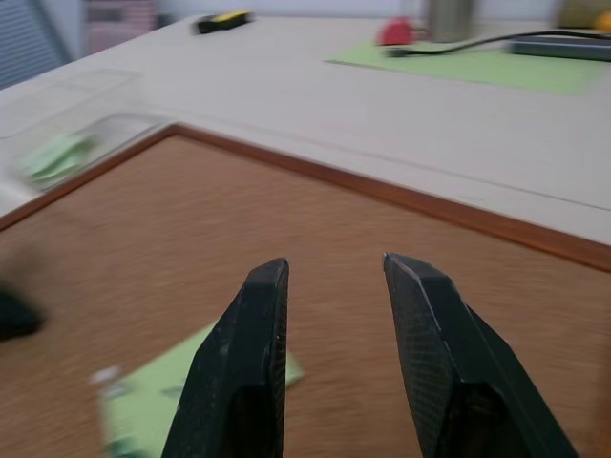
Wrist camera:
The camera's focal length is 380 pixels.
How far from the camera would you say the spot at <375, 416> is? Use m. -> 0.140 m
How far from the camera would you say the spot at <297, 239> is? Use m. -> 0.223 m
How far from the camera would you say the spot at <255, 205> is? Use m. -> 0.255 m
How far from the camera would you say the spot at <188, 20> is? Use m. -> 0.789 m
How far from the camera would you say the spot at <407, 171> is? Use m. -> 0.266 m
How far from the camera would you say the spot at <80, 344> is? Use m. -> 0.188 m
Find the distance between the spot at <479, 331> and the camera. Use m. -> 0.064 m
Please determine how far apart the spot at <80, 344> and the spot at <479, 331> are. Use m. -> 0.192 m
